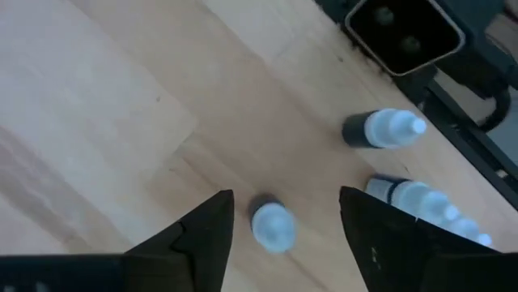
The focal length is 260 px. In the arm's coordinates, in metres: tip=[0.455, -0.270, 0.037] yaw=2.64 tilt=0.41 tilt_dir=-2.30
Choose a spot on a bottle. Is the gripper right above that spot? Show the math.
Bottle: pixel (273, 225)
Where the gripper would land: (273, 187)
Error right in the image ≈ -0.006 m
Error up in the image ≈ -0.012 m
Image right, in the arm's axes = (cos(yaw), sin(yaw)) = (cos(2.64), sin(2.64)) = (-0.877, 0.481)
Image up, in the arm's axes = (-sin(yaw), cos(yaw)) = (-0.481, -0.877)
Move = error right × image right + error up × image up = -0.006 × (-0.877, 0.481) + (-0.012) × (-0.481, -0.877) = (0.011, 0.008) m
New position = tip + move = (0.455, -0.270) + (0.011, 0.008) = (0.466, -0.262) m
Distance to move = √(0.011² + 0.008²) = 0.014 m
Lined up (within 0.02 m)? 0.014 < 0.02, so yes
